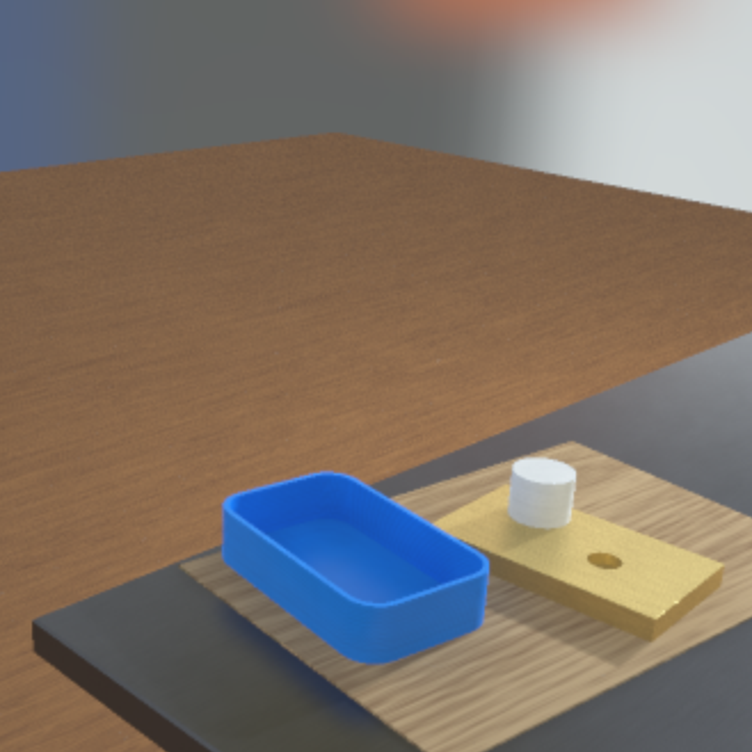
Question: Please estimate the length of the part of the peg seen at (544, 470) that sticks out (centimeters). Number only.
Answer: 3.7

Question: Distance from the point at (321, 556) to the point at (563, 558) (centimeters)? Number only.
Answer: 17.3

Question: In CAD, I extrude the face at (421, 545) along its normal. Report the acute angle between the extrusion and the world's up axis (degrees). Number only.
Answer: 90

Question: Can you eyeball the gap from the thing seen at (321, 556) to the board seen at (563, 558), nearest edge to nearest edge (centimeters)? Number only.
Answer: 2.8

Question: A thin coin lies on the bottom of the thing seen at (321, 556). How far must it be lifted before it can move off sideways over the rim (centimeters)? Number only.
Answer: 3.8

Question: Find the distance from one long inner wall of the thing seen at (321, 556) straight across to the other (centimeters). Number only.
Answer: 10.7

